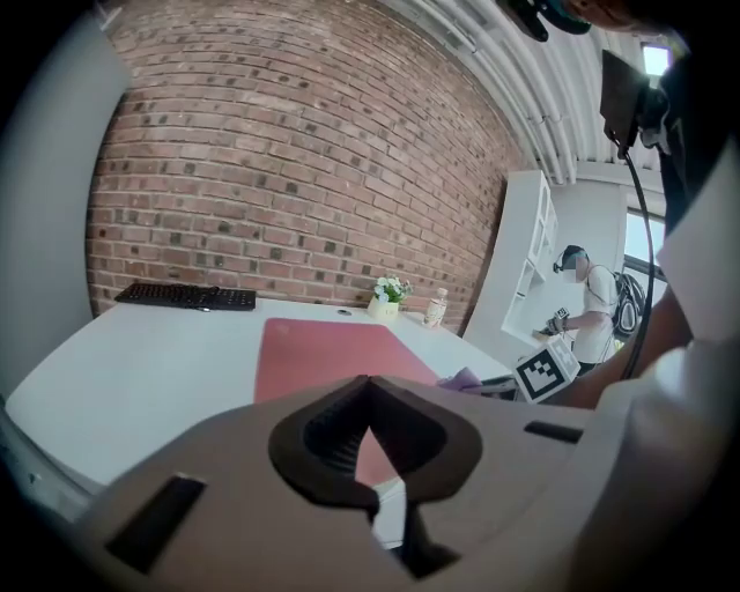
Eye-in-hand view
Input: Tell me how far into the scene the spot at <368, 138> sits, measured from the camera.
Output: 0.562 m
Input: What's nearer the camera in this picture, the spot at <363, 213> or the spot at <394, 353>?
Output: the spot at <394, 353>
Input: Estimate the camera's range to the spot at <402, 401>.
Output: 0.074 m
Input: Find the depth of the spot at <319, 244>.
Output: 0.632 m
Input: Give the depth of the spot at <401, 360> relative to the camera.
Output: 0.439 m
Input: Distance of the spot at <467, 290> relative to the spot at <368, 138>?
Output: 1.148 m
